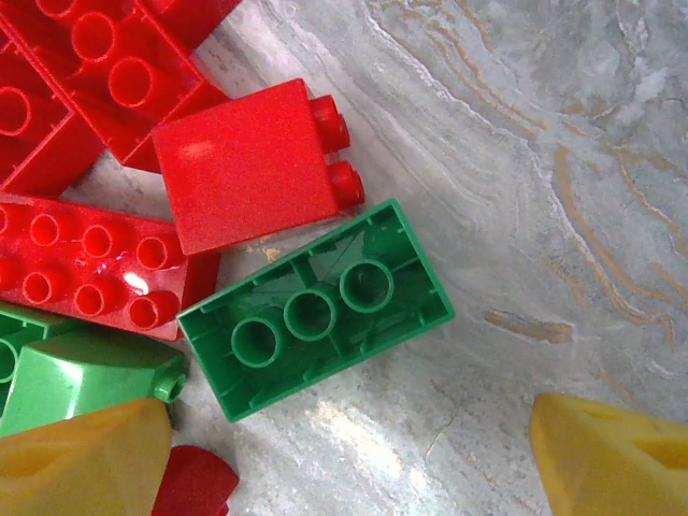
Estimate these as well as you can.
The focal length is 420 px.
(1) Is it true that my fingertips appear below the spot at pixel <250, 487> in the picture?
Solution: No.
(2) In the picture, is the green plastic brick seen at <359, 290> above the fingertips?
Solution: Yes.
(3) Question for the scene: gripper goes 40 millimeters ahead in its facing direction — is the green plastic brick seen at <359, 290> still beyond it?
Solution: No.
